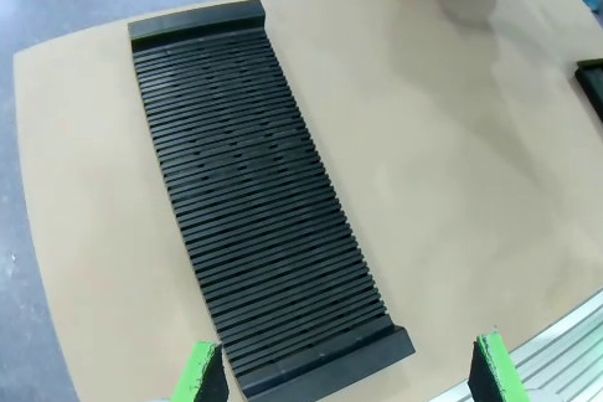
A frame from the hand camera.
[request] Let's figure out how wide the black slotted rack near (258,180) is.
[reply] Around 17.7 cm across.
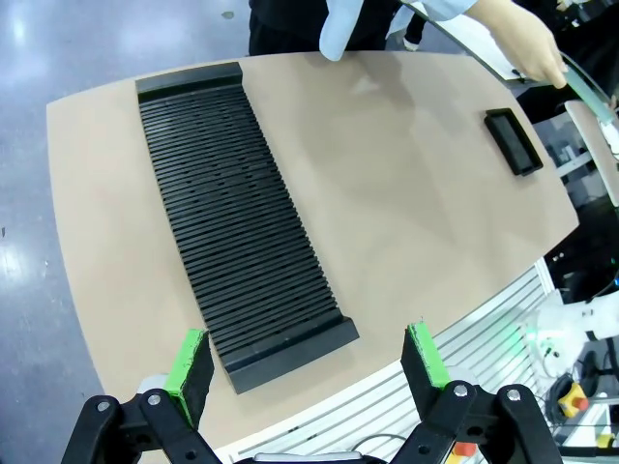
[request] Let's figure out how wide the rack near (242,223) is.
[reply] Around 17.6 cm across.
